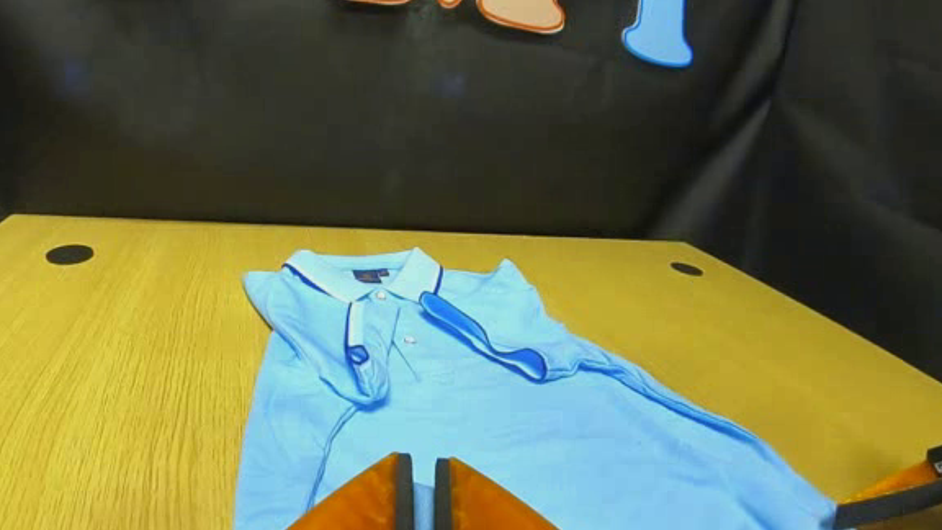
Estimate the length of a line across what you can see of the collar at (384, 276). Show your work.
Physical size ≈ 13.8 cm
Opposite edges: (296, 276), (442, 276)
Apparent size = 442 - 296 = 146 px
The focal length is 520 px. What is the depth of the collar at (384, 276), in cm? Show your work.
Distance = focal length · physical size / apparent size = 520 · 13.8 / 146 = 49.2 cm
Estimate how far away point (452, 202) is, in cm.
70.4
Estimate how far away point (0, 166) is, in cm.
48.8
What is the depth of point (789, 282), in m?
0.747
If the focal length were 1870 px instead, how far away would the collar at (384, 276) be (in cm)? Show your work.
Distance = focal length · physical size / apparent size = 1870 · 13.8 / 146 = 176.8 cm
